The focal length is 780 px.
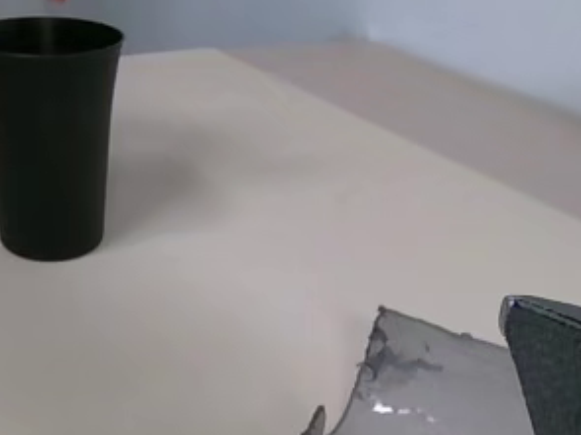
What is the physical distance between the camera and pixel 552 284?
447mm

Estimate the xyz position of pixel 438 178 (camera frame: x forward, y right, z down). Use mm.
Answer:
(566, 100, -25)

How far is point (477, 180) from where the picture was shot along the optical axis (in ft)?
1.88

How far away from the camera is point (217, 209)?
0.48 m

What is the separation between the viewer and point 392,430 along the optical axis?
317 millimetres

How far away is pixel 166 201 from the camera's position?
482mm

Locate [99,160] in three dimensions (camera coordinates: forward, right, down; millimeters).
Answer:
(403, -99, -30)

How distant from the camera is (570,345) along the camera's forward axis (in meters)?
0.09

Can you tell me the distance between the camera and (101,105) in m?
0.39

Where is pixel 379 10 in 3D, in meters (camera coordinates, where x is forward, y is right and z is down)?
(0.899, 0.093, -0.222)

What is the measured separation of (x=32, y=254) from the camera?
1.315ft

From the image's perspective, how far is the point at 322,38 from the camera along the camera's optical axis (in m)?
0.96

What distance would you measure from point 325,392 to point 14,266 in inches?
7.01
